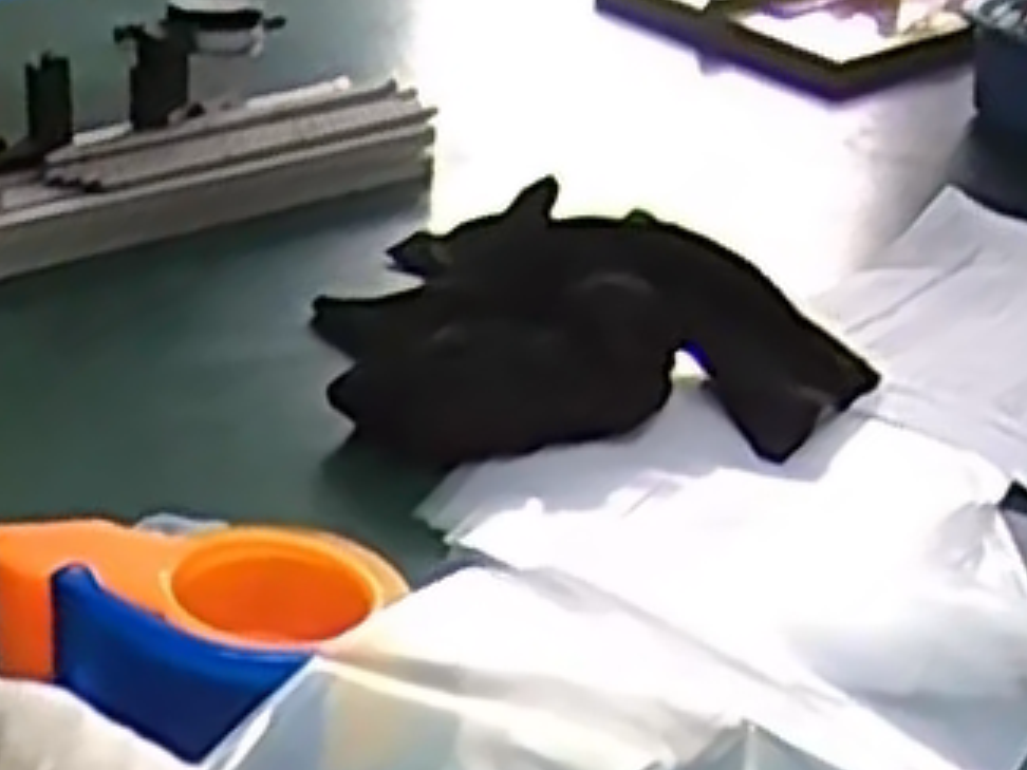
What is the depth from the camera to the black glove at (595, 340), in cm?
90.6
